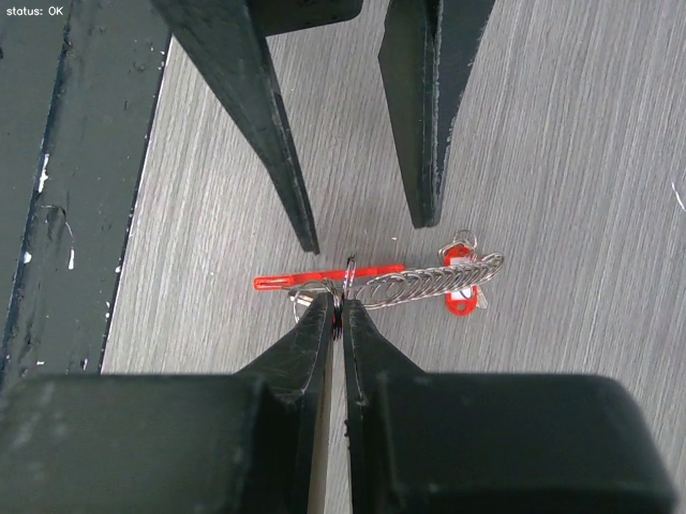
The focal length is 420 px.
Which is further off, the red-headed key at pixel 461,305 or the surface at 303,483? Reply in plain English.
Looks like the red-headed key at pixel 461,305.
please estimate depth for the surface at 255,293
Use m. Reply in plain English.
The surface at 255,293 sits about 0.282 m away.
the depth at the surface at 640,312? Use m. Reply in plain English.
Roughly 0.306 m.
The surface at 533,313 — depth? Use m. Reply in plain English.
The depth is 0.299 m.
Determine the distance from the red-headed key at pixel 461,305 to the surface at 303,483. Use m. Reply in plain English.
Looks like 0.247 m.
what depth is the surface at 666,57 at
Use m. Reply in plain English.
Estimated at 0.298 m.
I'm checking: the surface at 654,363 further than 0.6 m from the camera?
nope
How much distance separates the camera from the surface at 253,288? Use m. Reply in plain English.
Roughly 0.282 m from the viewpoint.
